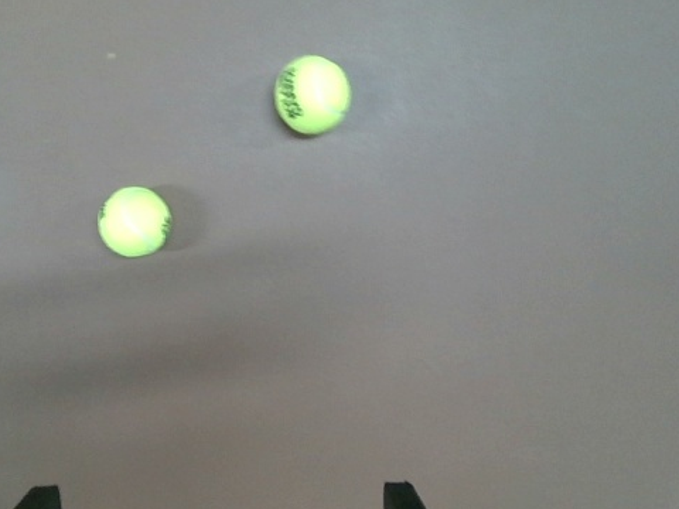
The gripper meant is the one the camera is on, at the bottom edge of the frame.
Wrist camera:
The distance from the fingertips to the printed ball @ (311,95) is 40 cm.
